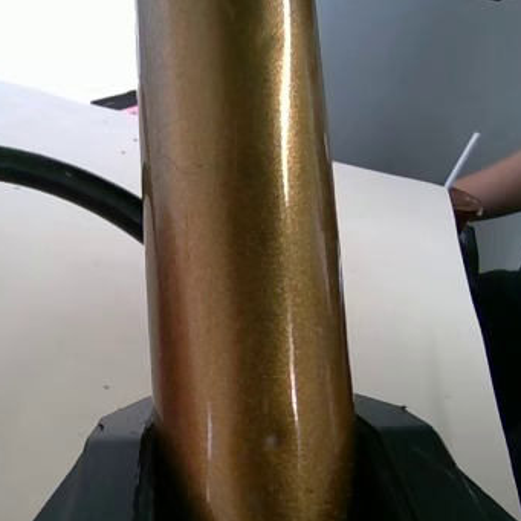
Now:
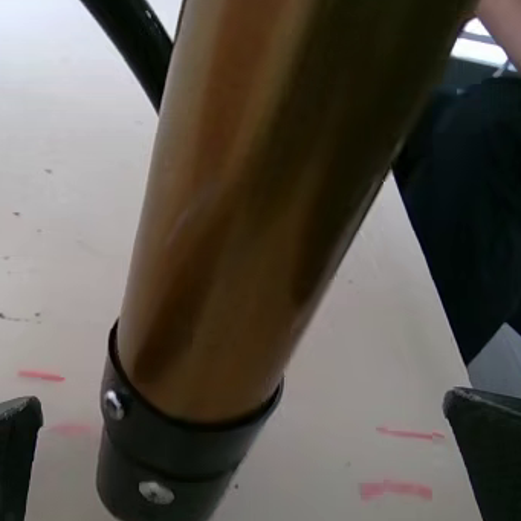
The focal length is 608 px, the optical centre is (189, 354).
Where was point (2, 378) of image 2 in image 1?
hidden
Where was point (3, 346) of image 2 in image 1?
hidden
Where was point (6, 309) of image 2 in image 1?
hidden
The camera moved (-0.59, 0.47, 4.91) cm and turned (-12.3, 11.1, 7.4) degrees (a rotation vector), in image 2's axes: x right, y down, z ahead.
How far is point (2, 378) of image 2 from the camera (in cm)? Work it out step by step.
Same point in image 1: hidden, so can't triangulate
Depth: about 14.8 cm
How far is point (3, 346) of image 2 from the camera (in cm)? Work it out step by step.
Same point in image 1: hidden, so can't triangulate
Depth: about 15.6 cm
